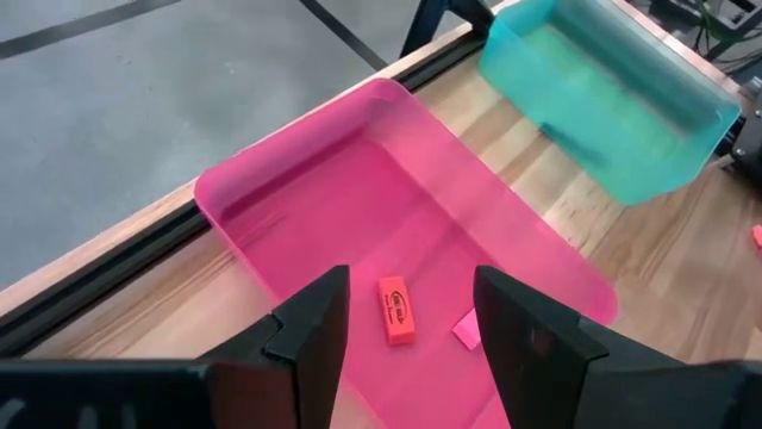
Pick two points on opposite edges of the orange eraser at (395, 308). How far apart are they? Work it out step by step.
Real size ≈ 5.1 cm
Edge pixels: (389, 276), (403, 343)
Apparent size = √((403 − 389)² + (343 − 276)²) = 68 px
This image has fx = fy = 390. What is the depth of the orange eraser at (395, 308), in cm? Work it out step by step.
Depth = focal length × real size / apparent size = 390 × 5.1 / 68 = 29.2 cm
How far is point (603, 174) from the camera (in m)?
0.41
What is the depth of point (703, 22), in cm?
201.1
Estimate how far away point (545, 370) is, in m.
0.07
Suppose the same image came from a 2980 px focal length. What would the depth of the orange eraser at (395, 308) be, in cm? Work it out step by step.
Depth = focal length × real size / apparent size = 2980 × 5.1 / 68 = 223.5 cm
